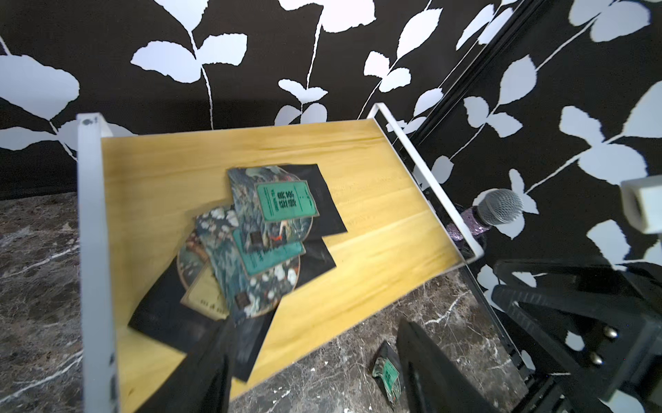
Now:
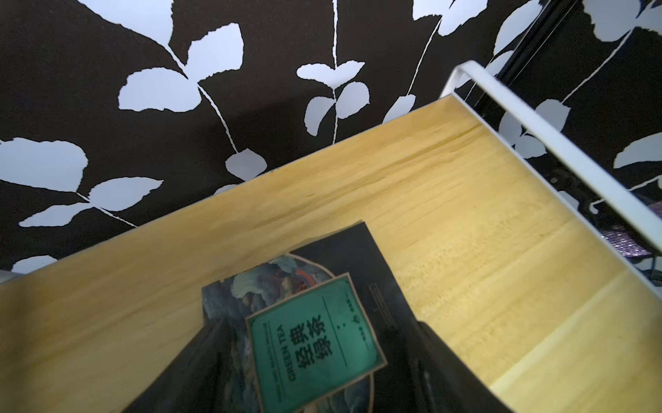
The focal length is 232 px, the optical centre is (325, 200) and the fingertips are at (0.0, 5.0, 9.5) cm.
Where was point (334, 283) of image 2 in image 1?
[299, 182]
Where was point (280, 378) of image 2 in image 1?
[271, 208]
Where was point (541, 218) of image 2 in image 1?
[400, 182]
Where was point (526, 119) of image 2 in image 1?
[400, 136]
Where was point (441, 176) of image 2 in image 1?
[359, 153]
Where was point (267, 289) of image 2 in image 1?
[265, 176]
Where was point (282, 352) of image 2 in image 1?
[273, 199]
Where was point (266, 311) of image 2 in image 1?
[265, 183]
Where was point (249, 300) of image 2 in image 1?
[256, 178]
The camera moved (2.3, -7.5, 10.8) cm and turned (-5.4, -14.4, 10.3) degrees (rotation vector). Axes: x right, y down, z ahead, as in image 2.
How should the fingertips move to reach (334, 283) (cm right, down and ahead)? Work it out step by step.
Match in image 1: (299, 182)
Lens distortion: small
Without the rotation = (299, 182) rotated by (5.4, 14.4, -10.3) degrees = (353, 159)
Disparity in y = 159 - 283 = -124 px
Pixels from centre = 159 - 200 = -41 px
Depth = (focal length * move down - pixels from centre * move ahead) / disparity = (232 * (-7.5) - (-41) * 10.8) / (-124) = (-1740 - (-442.8)) / (-124) = -1297.2 / (-124) = 10.5 cm
Right of the camera: about 0.4 cm
Down from the camera: about 3.5 cm
From the fingertips = (right, down, depth) - fingertips = (0.4, 3.5, 10.5) - (0.0, 5.0, 9.5) = (0.4, -1.5, 1.0) cm
Would closing now pinch that exact spot? no
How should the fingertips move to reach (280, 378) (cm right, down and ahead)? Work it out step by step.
Match in image 1: (271, 208)
Lens distortion: small
Without the rotation = (271, 208) rotated by (5.4, 14.4, -10.3) degrees = (330, 190)
Disparity in y = 190 - 378 = -188 px
Pixels from centre = 190 - 200 = -10 px
Depth = (focal length * move down - pixels from centre * move ahead) / disparity = (232 * (-7.5) - (-10) * 10.8) / (-188) = (-1740 - (-108)) / (-188) = -1632 / (-188) = 8.7 cm
Right of the camera: about -1.7 cm
Down from the camera: about 6.3 cm
From the fingertips = (right, down, depth) - fingertips = (-1.7, 6.3, 8.7) - (0.0, 5.0, 9.5) = (-1.7, 1.3, -0.8) cm
Would closing now pinch that exact spot? yes
